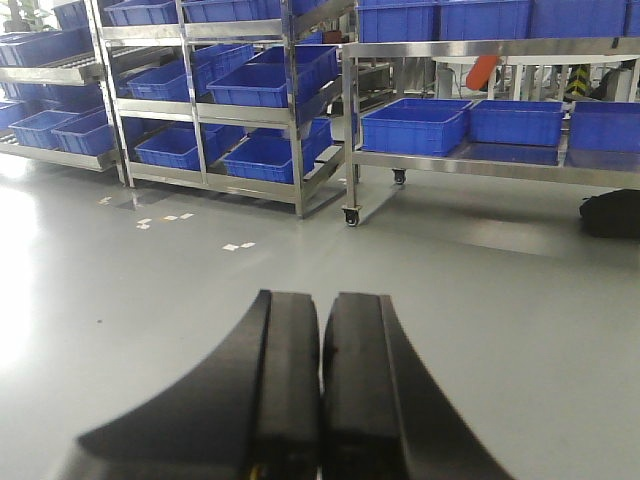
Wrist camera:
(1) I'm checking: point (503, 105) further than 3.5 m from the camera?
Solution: no
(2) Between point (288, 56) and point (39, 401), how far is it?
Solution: about 1.59 m
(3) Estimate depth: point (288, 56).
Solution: about 2.17 m
